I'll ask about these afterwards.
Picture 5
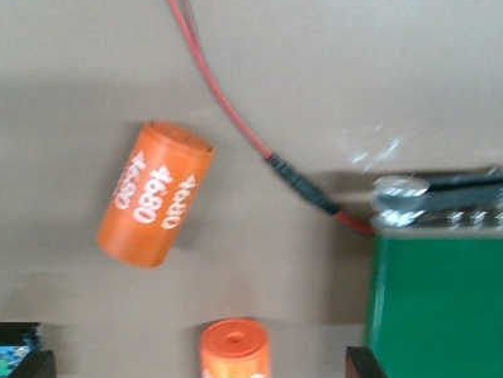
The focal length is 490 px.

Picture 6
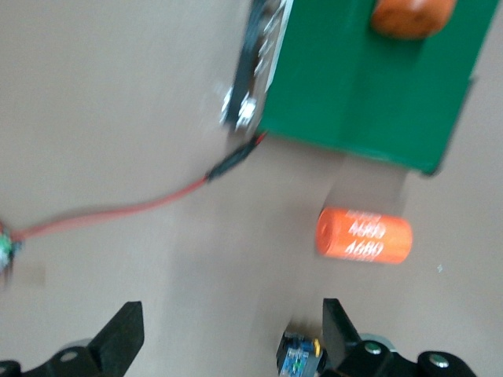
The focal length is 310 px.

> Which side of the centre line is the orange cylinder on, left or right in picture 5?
Left
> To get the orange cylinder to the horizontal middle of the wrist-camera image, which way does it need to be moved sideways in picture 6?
Left
